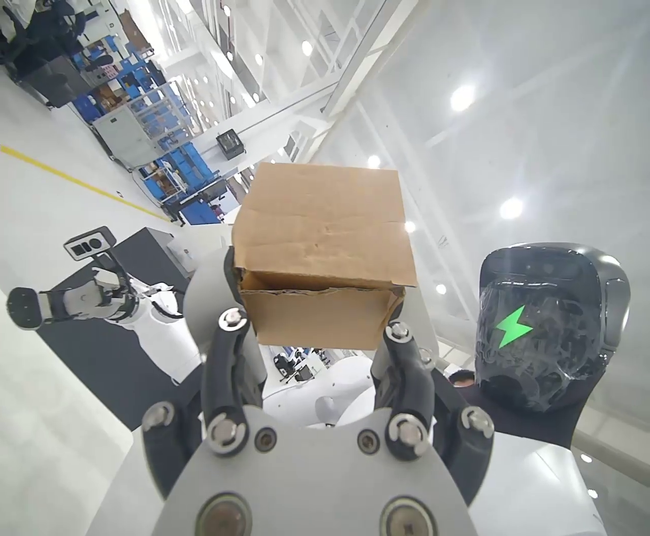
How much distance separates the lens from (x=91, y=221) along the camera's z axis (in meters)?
2.504

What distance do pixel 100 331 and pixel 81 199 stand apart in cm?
250.3

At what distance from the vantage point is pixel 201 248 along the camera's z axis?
1232 mm

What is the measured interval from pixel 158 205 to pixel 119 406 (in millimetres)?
6368

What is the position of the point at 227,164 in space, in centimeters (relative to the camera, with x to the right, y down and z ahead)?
(-243.0, -291.5, 651.1)

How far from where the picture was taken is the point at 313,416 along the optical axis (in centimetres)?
49.3

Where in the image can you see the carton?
[326, 253]

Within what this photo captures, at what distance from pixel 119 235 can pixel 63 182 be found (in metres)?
0.768

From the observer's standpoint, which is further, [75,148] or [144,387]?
[75,148]

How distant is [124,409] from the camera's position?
38.74 inches

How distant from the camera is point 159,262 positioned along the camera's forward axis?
108.9cm

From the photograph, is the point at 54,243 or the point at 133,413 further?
the point at 54,243

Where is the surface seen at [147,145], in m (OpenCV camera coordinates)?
(-3.770, -2.779, 5.165)

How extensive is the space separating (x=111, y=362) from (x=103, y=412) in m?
0.591

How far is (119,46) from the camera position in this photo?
3.257 meters

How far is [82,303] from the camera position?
347mm

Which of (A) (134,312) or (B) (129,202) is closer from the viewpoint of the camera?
(A) (134,312)

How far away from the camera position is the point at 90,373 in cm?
101.1
